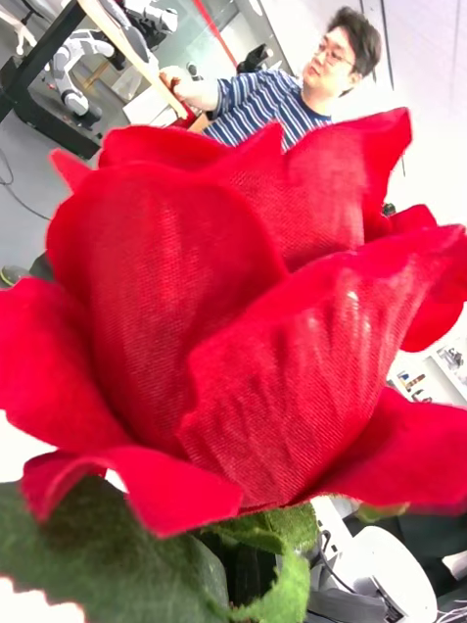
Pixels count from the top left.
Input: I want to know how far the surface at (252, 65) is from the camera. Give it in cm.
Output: That's 179.0 cm.
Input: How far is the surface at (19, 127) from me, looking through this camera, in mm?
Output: That's 2728 mm.
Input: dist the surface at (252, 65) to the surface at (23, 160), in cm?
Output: Roughly 162.1 cm in a straight line.
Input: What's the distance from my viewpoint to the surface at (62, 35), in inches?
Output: 54.0 in or so.
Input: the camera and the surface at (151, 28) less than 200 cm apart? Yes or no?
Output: no
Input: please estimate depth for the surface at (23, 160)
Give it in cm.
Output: Roughly 248.0 cm.
